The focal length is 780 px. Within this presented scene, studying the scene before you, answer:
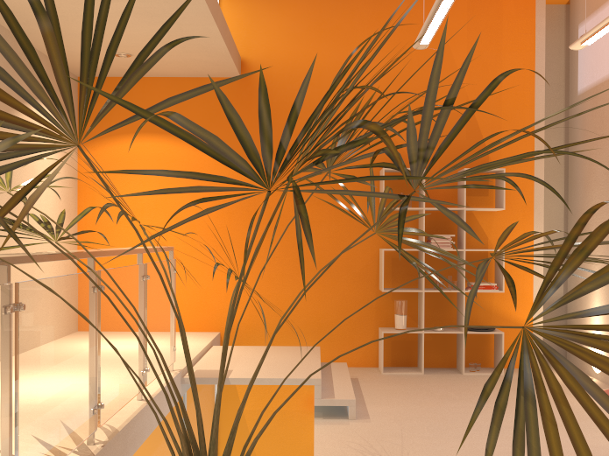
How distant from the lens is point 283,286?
7912 millimetres

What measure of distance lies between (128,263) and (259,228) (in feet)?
4.56

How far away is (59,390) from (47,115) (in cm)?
142

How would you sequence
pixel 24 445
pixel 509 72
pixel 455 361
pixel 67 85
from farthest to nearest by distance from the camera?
pixel 455 361
pixel 24 445
pixel 67 85
pixel 509 72

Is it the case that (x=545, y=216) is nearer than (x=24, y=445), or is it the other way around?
(x=24, y=445)

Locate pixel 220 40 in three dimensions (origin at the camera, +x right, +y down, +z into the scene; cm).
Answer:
(-70, -155, 648)

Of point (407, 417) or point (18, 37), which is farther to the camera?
point (407, 417)

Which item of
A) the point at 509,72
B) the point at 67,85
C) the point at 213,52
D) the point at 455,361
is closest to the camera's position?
the point at 509,72

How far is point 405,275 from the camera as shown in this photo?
25.9ft

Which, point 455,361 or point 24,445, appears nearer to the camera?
point 24,445

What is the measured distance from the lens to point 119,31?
206cm

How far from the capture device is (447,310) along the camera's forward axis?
7.89 meters

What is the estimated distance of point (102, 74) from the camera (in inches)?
81.8

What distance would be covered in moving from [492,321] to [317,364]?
96.9 inches

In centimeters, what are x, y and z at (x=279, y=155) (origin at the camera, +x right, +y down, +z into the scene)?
(-6, -17, 183)

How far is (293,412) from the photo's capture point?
789cm

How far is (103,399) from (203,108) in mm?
4728

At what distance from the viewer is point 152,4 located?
5.50 meters

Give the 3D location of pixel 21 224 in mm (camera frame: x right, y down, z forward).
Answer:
(-1124, -13, 3095)

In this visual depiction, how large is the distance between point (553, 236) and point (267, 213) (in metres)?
3.11

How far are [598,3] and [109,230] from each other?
5260 mm

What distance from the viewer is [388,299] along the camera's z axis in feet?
25.9

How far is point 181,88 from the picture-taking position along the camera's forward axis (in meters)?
7.95
